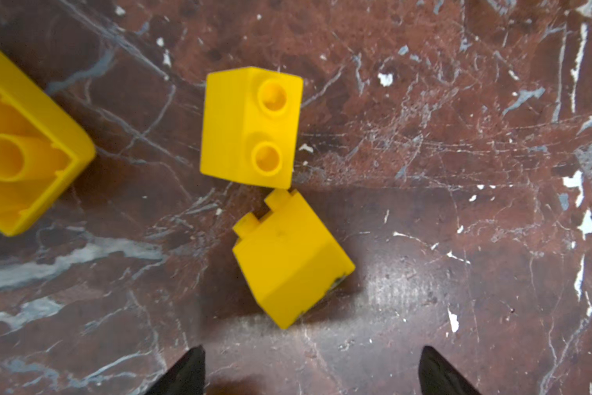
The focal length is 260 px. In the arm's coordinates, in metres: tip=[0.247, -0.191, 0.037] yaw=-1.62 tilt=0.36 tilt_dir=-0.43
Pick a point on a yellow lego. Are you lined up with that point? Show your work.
Yellow lego: pixel (254, 98)
Going straight down, the gripper lands at: (300, 321)
Gap right in the image: about -0.016 m
Gap up in the image: about 0.084 m
Image right, in the arm's axes = (cos(yaw), sin(yaw)) = (cos(-1.62), sin(-1.62)) = (-0.049, -0.999)
Image up, in the arm's axes = (-sin(yaw), cos(yaw)) = (0.999, -0.049)
Move = gap right * image right + gap up * image up = -0.016 * (-0.049, -0.999) + 0.084 * (0.999, -0.049) = (0.085, 0.012) m
Goal = tip + move = (0.247, -0.191) + (0.085, 0.012) = (0.332, -0.179) m
Distance to move = sqrt(0.085^2 + 0.012^2) = 0.086 m
Lined up (within 0.02 m)? 0.086 >= 0.02, so no
